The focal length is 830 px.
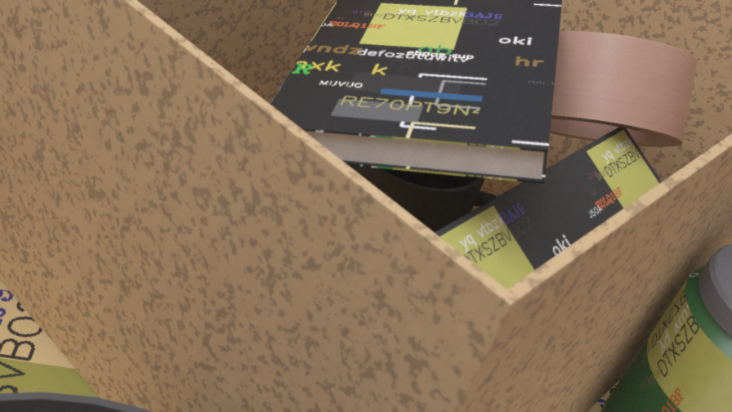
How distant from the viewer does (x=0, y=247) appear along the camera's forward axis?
45.1 cm

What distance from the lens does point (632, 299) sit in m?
0.370

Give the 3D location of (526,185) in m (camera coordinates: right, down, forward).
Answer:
(0.080, -0.010, 0.414)

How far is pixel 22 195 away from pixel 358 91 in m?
0.173

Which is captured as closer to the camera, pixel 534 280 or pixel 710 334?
pixel 534 280

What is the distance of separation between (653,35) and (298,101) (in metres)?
0.311

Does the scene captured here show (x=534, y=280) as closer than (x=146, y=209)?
Yes

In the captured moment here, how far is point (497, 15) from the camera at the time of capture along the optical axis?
455 millimetres

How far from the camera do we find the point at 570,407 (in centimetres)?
43.2

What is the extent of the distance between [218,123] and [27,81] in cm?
13.4

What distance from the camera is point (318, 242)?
0.265 m

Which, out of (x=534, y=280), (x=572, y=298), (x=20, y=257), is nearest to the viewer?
(x=534, y=280)

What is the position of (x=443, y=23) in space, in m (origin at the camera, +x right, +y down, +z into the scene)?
(0.042, -0.098, 0.449)

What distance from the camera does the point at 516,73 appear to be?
1.304 ft

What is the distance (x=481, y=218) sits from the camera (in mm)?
387

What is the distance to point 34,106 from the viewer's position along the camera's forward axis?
0.369m

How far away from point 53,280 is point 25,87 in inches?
4.03
